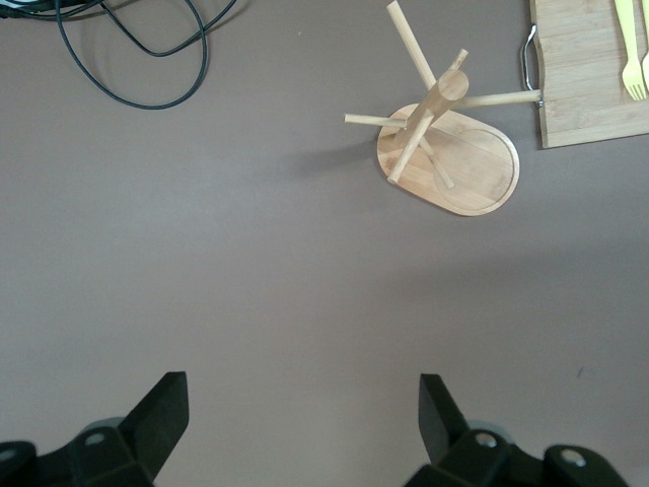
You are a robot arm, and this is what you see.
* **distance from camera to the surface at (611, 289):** 60.8 centimeters
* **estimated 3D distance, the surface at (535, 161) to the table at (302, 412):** 54.1 centimeters
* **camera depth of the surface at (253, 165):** 60.7 centimeters
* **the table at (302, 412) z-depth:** 65.0 centimeters
